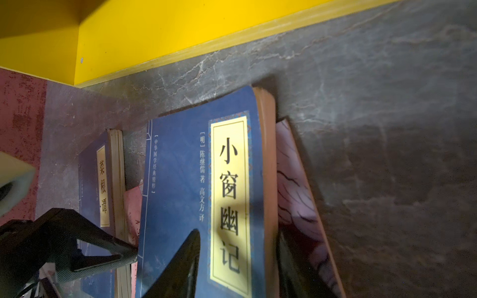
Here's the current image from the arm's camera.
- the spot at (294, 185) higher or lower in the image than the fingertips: higher
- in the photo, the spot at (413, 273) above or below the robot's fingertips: below
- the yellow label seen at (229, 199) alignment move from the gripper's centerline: 0.2 centimeters left, 1.7 centimeters up
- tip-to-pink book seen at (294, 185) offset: 3.4 centimeters right, 2.7 centimeters up, 1.1 centimeters forward
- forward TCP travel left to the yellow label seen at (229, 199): 1.2 centimeters
